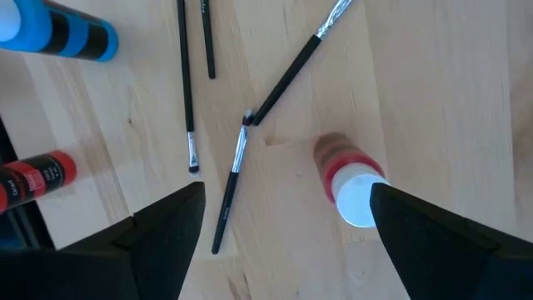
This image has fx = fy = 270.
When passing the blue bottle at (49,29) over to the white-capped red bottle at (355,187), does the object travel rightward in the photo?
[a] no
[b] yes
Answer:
b
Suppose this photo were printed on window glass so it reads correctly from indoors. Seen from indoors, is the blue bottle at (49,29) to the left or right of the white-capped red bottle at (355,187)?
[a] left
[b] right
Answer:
a
